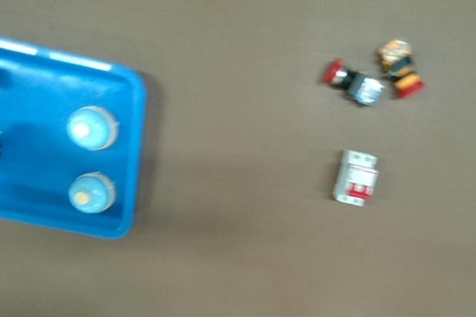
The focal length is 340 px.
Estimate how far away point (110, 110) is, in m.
0.507
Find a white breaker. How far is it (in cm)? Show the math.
Location: (358, 174)
Opposite edges: (350, 203), (363, 153)
Span in pixels = sqrt((363 - 350)**2 + (203 - 153)**2) = 52 px
Physical span ~ 7.5 cm
Depth = focal length * physical span / span in pixels = 340 * 7.5 / 52 = 49.0 cm
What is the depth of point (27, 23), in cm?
47.7
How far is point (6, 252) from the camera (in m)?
0.575
